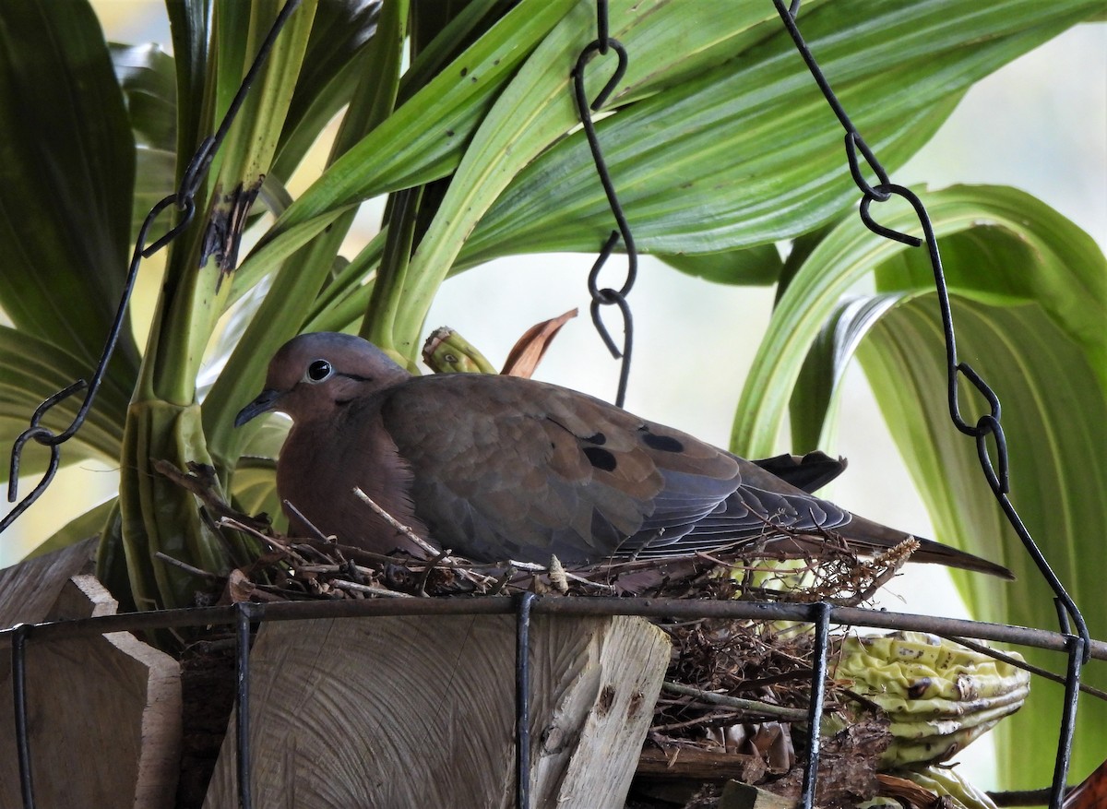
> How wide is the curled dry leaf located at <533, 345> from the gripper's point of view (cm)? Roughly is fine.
1 cm
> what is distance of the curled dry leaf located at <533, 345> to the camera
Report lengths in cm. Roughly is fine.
50 cm
